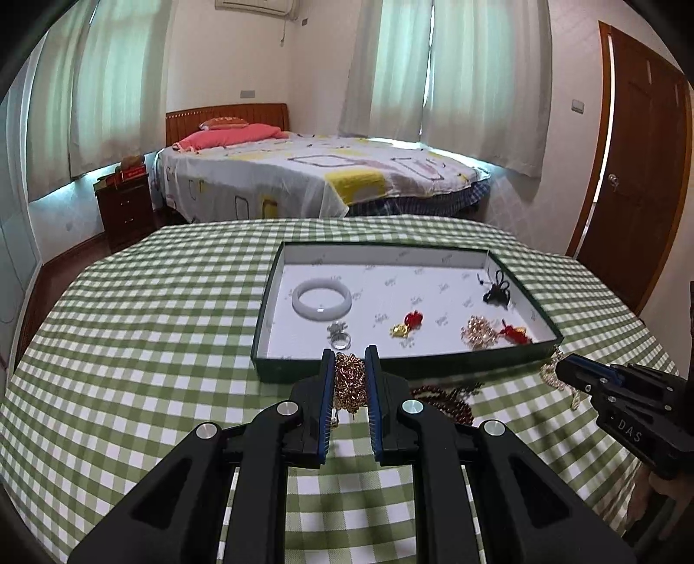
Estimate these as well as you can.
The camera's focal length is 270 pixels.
Question: distance from camera to pixel <447, 94>? Tell me briefly.
Answer: Measured from the camera, pixel <447, 94> is 134.7cm away.

Question: When you look at this photo, can you tell me which of the two, pixel <446, 79> or pixel <276, 131>, is positioned farther away from the camera that took it? Tell me briefly.
Answer: Between pixel <446, 79> and pixel <276, 131>, the object deeper in the scene is pixel <276, 131>.

Question: Compute the norm of the vector from pixel <411, 301> to pixel <336, 446>. Tell me briefly.
Answer: The distance separating pixel <411, 301> and pixel <336, 446> is roughly 20.1cm.

Question: Depth to pixel <293, 307>, please. Tell me briefly.
Answer: The estimated depth of pixel <293, 307> from the camera is 29.6cm.

Question: Q: distance between pixel <446, 79> and pixel <447, 94>? Tell me briefly.
Answer: Pixel <446, 79> and pixel <447, 94> sit about 12.4cm from each other.

Question: does pixel <336, 446> sit closer to the lens than pixel <411, 301> does
Answer: Yes

Question: What's the distance to pixel <217, 193> from the camera position? Tell me briefly.
Answer: The range from the camera to pixel <217, 193> is 93.7cm.

